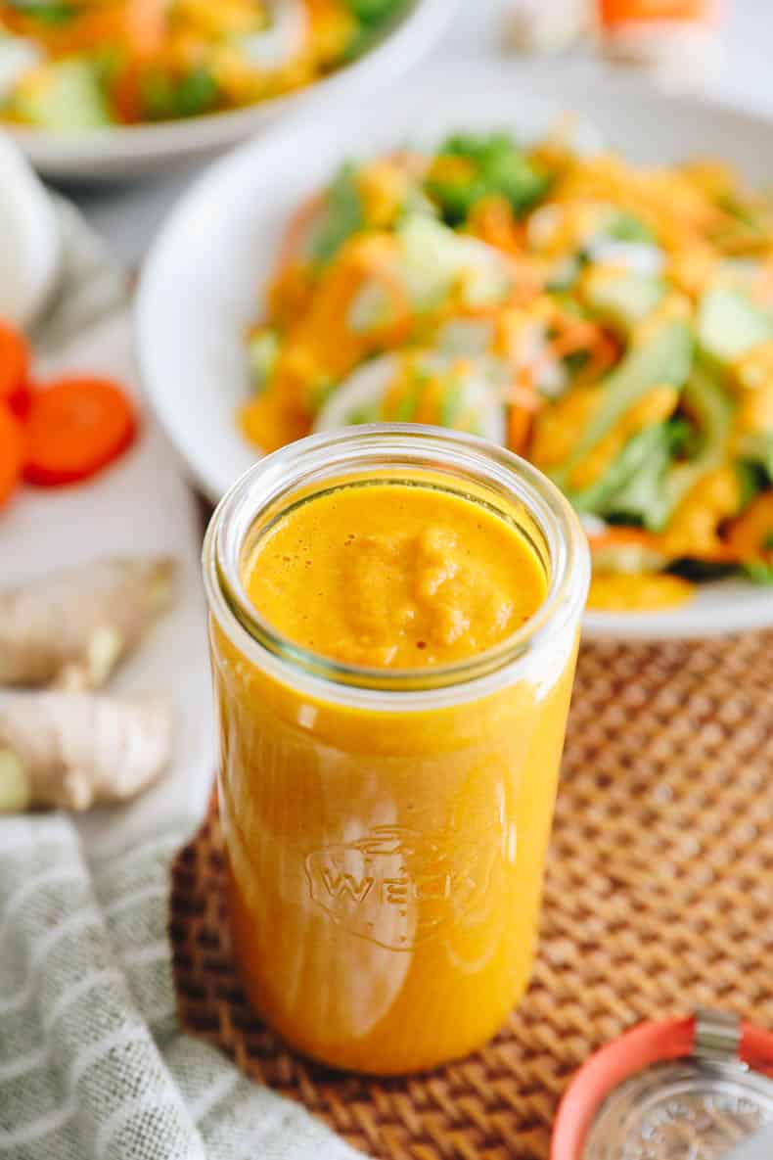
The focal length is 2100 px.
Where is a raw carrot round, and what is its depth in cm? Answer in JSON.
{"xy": [76, 430], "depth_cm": 55.6}
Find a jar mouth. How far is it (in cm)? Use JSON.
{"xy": [384, 462], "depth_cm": 39.1}
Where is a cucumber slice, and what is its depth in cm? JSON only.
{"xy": [453, 400], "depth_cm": 49.8}
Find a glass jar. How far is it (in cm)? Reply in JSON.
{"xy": [389, 777], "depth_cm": 36.9}
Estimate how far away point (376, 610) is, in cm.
37.2
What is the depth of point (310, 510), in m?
0.388
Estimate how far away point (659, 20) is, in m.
0.736
